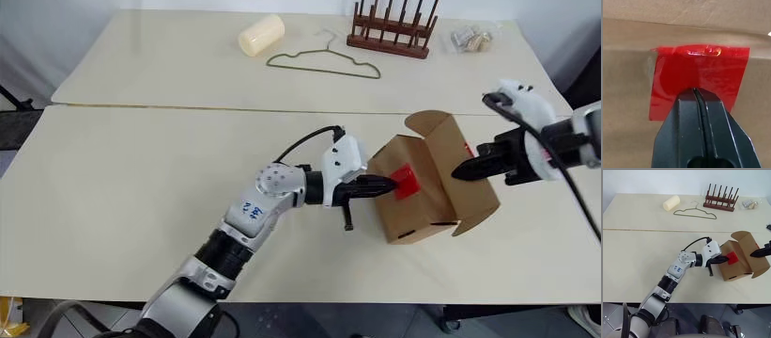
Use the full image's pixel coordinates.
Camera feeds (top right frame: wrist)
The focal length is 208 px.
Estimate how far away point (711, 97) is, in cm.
8.1
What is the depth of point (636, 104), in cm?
10.2
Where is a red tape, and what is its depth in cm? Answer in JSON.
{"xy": [696, 69], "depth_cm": 9.8}
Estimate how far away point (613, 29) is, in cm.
12.6
